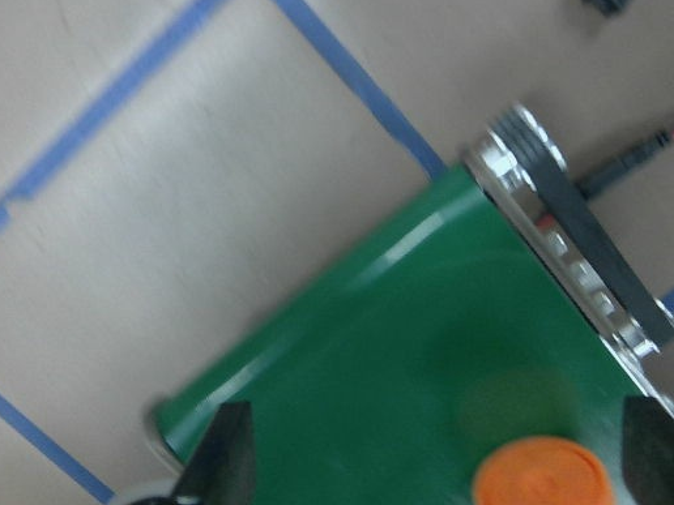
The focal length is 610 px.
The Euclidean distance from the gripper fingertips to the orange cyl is 3.6 inches.
